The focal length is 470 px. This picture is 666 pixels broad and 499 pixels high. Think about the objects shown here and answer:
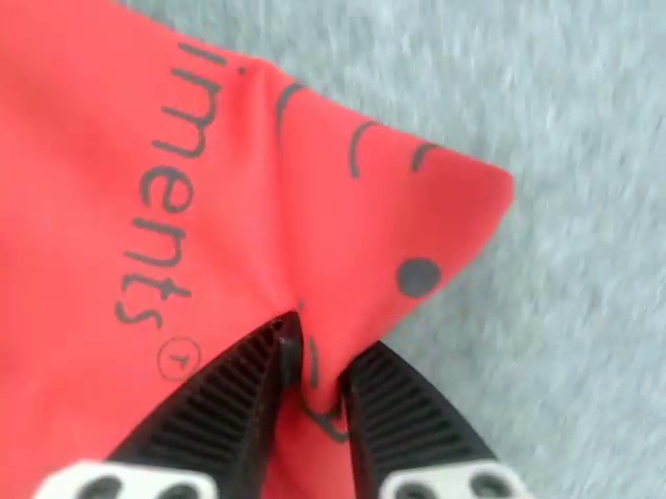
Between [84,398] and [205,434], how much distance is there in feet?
0.222

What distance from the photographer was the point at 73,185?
0.120 meters

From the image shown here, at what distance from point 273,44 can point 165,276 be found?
7.2cm

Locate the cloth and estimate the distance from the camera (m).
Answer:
(208, 208), 0.127 m

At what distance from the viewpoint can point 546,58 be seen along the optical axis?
16.2 centimetres

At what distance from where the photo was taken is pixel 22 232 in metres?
0.120

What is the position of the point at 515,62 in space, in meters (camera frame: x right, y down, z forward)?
(0.058, -0.063, 0.159)

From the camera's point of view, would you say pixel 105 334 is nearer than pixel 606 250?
Yes

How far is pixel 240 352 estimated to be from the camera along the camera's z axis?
0.371 ft

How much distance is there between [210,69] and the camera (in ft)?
0.398

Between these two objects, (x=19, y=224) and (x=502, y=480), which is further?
(x=19, y=224)

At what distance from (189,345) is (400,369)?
0.063 metres

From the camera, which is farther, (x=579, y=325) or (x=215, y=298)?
(x=579, y=325)

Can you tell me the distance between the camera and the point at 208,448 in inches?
3.30

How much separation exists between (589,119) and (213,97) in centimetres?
13.6

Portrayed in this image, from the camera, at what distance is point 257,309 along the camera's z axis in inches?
5.28

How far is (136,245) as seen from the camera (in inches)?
5.02

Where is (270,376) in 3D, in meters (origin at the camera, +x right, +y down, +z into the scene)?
(-0.017, 0.030, 0.110)
